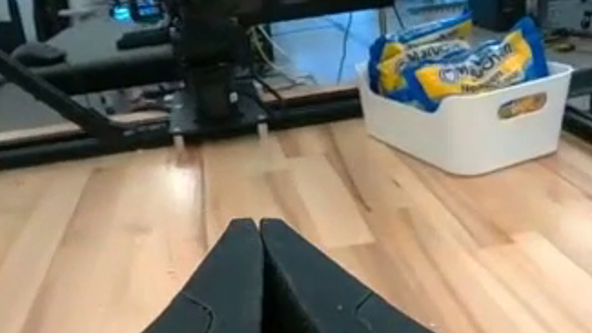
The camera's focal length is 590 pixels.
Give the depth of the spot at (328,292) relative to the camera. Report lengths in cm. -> about 7.7 cm
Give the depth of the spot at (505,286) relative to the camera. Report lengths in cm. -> about 42.7 cm
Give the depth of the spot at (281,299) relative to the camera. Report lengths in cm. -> about 8.2 cm
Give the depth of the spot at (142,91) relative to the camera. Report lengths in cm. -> about 100.0 cm
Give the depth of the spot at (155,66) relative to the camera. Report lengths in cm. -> about 98.9 cm
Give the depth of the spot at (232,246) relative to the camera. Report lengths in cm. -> about 9.3 cm
